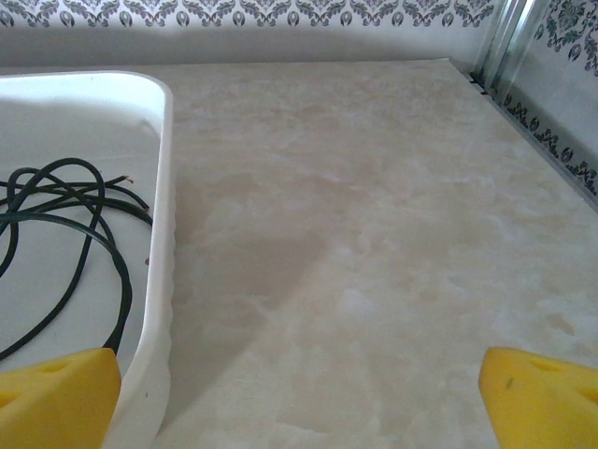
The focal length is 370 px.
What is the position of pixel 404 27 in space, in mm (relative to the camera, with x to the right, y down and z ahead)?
(121, -232, 422)

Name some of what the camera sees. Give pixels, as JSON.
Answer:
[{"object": "black cable", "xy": [65, 214]}]

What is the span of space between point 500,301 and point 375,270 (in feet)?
0.229

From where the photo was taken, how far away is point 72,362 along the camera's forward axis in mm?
80

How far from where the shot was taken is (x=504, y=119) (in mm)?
346

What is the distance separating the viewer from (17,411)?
0.063m

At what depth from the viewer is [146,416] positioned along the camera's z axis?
0.131m

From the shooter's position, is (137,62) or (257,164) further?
(137,62)

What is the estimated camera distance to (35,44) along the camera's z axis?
15.48 inches

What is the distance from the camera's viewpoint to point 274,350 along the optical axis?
17.8cm

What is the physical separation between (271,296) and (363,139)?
0.173 m

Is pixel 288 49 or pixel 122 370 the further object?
pixel 288 49

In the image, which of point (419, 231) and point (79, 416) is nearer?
point (79, 416)

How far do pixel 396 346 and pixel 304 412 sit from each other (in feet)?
0.183

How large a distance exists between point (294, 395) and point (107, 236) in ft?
0.471

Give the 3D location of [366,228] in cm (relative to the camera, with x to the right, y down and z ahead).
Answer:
(4.4, 0.0, 23.8)

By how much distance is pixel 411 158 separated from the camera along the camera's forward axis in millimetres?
294

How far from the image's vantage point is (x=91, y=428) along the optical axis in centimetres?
8.2
